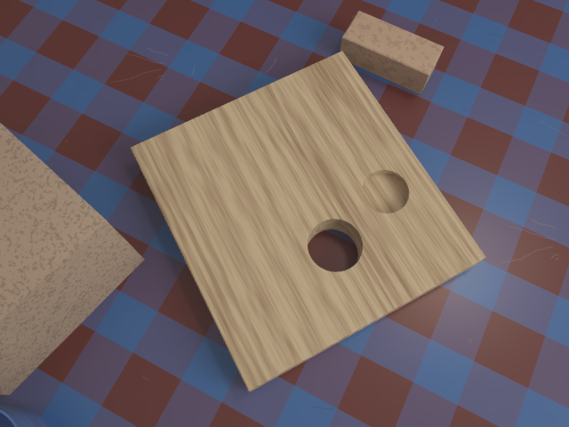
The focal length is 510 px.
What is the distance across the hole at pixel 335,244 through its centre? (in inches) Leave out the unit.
1.3
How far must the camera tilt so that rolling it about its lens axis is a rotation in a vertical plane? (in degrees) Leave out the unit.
70
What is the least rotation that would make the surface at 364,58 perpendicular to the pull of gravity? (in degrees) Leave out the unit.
90
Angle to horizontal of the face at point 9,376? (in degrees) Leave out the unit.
90
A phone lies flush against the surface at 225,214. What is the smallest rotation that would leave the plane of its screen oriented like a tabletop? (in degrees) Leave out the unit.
0
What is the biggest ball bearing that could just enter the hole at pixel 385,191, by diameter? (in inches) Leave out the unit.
1.1
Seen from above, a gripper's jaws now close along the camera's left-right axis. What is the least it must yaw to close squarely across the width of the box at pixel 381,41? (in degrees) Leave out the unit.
61
